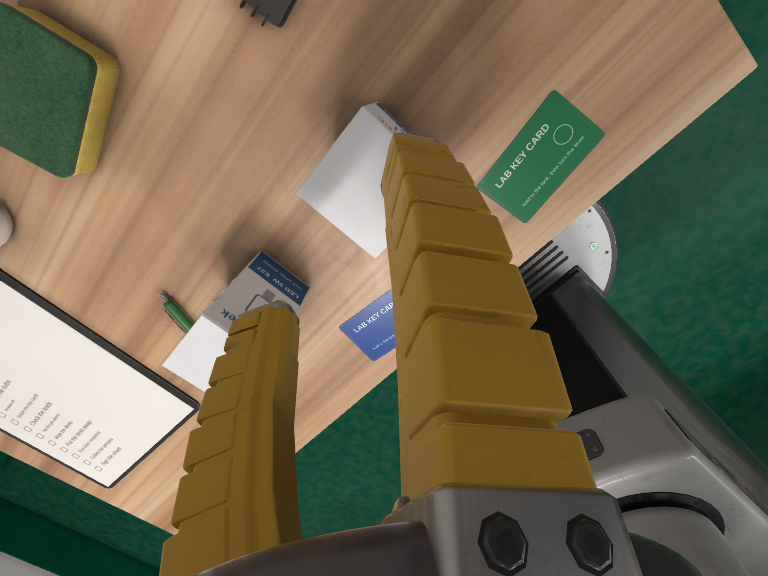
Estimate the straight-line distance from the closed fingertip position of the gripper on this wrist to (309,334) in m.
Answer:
0.255

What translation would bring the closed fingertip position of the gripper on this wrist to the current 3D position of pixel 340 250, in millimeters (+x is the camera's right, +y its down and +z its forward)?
(-37, -34, 197)

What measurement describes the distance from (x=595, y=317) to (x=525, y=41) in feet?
2.476

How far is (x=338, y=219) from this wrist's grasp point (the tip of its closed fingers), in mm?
80

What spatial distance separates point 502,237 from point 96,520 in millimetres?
2918

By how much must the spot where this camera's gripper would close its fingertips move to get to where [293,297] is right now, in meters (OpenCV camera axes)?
(-0.076, 0.007, 0.184)

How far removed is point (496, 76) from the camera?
0.890ft

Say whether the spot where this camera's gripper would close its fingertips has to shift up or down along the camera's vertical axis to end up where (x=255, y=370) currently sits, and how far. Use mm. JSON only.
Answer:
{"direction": "down", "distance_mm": 24}

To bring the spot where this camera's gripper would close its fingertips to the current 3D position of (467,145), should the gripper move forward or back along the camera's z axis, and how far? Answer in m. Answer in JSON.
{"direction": "forward", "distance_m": 0.152}

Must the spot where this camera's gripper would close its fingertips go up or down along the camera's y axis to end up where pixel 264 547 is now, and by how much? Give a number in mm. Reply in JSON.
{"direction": "down", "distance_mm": 50}

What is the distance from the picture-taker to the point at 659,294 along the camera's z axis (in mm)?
1320

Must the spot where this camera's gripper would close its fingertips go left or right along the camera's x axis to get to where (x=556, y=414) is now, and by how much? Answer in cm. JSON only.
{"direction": "right", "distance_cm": 2.2}

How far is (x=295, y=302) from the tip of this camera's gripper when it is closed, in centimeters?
19.6

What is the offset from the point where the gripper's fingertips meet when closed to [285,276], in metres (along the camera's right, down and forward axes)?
(-0.086, -0.011, 0.198)

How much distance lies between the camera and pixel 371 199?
20.2 cm

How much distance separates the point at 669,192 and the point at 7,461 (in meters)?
3.099

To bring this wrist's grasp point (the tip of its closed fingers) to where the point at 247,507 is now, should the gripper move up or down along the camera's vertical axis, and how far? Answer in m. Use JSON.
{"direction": "down", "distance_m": 0.046}

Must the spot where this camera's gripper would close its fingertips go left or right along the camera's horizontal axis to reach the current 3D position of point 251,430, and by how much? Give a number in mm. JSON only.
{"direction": "left", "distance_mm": 33}

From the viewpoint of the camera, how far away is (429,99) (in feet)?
0.918

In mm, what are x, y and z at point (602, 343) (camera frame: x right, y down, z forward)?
(463, 118, 805)
